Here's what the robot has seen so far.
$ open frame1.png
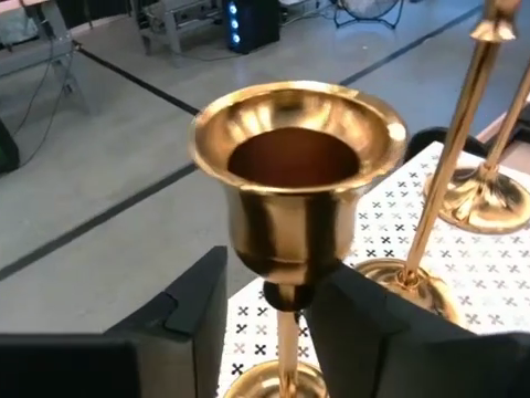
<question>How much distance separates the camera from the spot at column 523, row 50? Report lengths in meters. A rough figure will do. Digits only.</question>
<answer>2.8</answer>
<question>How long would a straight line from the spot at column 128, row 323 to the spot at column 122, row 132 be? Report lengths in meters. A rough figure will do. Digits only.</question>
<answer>2.6</answer>
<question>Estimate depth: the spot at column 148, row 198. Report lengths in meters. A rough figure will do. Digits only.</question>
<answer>1.9</answer>
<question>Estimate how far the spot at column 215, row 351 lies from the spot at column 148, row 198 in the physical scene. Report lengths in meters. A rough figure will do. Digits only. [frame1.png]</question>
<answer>1.9</answer>
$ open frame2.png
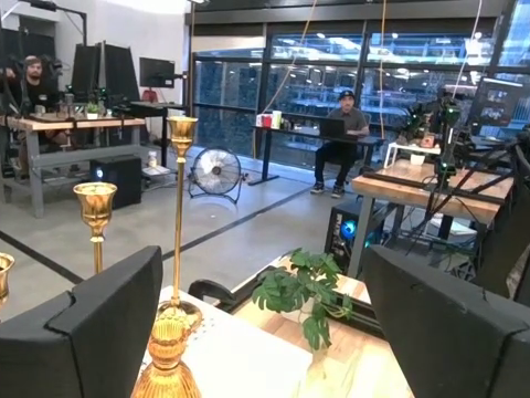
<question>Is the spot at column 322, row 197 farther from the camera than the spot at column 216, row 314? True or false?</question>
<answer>True.</answer>
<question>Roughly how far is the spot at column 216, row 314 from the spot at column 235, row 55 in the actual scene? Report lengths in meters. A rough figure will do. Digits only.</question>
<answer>5.2</answer>
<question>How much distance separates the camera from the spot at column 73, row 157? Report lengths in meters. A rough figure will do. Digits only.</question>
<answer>3.3</answer>
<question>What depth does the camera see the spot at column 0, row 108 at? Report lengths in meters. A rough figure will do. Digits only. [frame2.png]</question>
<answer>3.1</answer>
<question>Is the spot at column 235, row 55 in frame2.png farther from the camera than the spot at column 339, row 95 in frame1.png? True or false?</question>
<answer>True.</answer>
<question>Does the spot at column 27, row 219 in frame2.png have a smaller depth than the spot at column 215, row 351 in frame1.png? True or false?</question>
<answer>False.</answer>
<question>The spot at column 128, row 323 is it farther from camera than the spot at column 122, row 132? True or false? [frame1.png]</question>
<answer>False.</answer>
